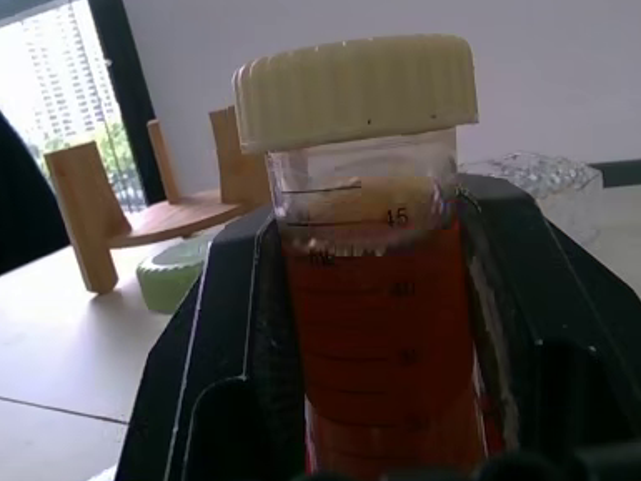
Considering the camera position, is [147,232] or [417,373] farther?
[147,232]

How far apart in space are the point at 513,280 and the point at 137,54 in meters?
1.046

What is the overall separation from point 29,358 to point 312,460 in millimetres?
467

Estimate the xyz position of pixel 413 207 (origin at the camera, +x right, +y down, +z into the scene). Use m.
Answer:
(0.012, -0.004, 0.082)

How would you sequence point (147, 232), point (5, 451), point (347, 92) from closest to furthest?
point (347, 92)
point (5, 451)
point (147, 232)

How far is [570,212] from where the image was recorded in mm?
432

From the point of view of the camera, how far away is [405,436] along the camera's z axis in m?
0.089

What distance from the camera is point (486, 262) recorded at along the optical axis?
77mm

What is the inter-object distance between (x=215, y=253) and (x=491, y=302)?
0.114 ft

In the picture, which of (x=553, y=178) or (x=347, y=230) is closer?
(x=347, y=230)

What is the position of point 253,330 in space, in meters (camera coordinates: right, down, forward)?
(-0.007, 0.010, 0.071)

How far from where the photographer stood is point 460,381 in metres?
0.090

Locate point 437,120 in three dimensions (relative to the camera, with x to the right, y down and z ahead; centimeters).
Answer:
(1.4, -1.4, 7.7)

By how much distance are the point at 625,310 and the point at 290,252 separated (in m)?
0.040

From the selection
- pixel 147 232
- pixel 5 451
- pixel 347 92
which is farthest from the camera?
pixel 147 232

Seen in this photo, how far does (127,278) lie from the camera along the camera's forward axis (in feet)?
2.174

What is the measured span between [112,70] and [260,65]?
1.060 m

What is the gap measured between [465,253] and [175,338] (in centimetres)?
3.9

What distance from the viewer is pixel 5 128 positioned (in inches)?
39.43

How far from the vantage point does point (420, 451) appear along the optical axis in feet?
0.295

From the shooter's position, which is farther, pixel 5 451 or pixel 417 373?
pixel 5 451

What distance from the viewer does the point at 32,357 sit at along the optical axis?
1.652ft

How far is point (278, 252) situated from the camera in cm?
8.9
